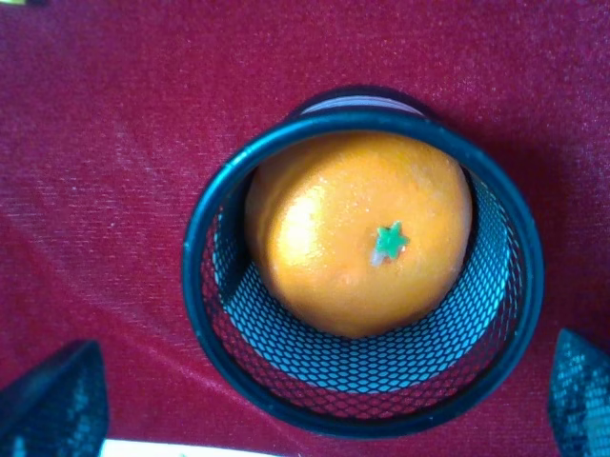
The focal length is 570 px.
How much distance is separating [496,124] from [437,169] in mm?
65

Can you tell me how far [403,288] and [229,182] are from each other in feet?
0.22

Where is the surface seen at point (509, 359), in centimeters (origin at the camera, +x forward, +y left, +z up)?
(14.9, -5.3, -3.3)

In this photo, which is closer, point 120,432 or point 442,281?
point 442,281

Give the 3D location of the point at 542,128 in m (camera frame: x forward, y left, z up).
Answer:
(0.222, -0.092, 0.040)

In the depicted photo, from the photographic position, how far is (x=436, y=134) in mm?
138

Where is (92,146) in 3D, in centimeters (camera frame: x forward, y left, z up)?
(24.3, 8.8, 3.6)

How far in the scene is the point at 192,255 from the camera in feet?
0.50

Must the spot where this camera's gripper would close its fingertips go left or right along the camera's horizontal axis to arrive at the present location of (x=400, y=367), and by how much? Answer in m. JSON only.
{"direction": "right", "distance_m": 0.025}

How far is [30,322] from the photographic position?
0.906 feet

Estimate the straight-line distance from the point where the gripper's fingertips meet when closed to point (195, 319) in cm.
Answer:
4.7

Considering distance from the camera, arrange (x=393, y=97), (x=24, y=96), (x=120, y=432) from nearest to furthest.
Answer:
(x=393, y=97) < (x=24, y=96) < (x=120, y=432)

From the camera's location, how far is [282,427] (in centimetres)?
27.9

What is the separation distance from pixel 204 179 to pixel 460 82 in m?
0.11

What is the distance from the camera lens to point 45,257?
264mm

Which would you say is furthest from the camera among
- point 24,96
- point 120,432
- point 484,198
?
point 120,432

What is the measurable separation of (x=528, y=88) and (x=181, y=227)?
15.1 cm

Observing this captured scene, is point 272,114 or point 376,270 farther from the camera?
point 272,114

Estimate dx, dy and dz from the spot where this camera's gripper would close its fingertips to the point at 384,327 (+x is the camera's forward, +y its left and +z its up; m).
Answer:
(0.063, -0.021, 0.000)

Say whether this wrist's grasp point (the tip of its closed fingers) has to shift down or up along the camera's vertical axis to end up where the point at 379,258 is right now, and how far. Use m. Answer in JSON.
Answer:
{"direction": "up", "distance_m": 0.023}

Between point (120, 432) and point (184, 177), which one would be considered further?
point (120, 432)

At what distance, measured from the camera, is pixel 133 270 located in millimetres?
261

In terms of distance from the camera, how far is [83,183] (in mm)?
250

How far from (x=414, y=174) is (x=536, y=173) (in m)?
0.08

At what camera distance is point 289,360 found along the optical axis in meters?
0.17

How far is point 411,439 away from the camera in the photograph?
3.36 inches

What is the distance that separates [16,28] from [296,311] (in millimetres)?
161
